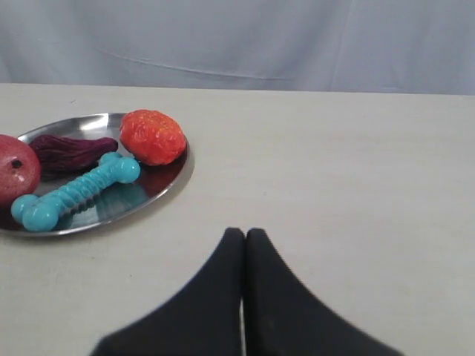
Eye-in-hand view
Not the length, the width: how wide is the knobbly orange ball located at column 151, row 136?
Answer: 8.4 centimetres
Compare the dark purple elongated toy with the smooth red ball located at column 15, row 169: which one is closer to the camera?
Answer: The smooth red ball
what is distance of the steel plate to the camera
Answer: 43.8 centimetres
